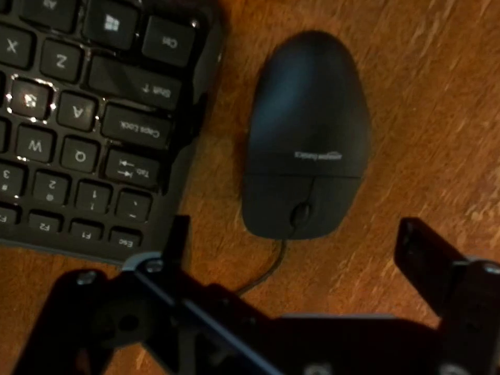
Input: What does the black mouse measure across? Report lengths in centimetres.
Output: 5.8 cm.
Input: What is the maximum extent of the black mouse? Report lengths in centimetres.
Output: 10.4 cm.
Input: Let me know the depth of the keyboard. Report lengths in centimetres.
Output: 16.3 cm.
